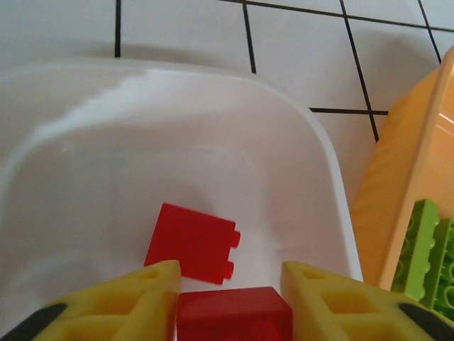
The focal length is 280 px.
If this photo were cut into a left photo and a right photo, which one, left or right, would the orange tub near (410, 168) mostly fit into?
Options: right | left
right
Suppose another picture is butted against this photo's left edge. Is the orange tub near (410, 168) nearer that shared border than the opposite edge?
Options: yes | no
no
